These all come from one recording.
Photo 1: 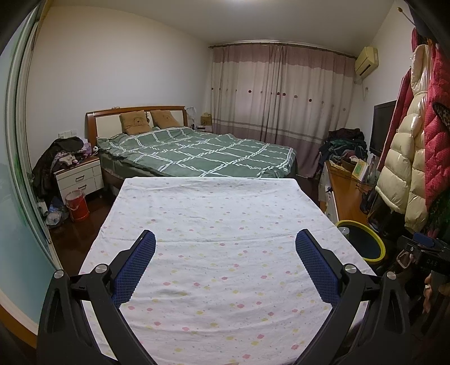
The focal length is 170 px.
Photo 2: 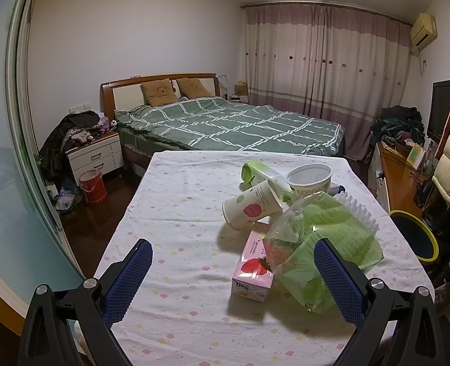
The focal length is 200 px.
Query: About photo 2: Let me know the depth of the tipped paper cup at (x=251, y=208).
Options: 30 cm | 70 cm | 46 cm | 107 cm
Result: 30 cm
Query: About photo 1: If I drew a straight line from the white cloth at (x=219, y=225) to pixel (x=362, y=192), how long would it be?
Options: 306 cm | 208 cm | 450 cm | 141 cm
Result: 141 cm
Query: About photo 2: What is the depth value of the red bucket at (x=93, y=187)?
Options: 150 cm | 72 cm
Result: 150 cm
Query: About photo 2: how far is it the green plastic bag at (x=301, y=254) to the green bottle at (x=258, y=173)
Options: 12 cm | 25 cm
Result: 25 cm
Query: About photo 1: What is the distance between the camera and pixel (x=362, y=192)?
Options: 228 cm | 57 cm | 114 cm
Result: 114 cm
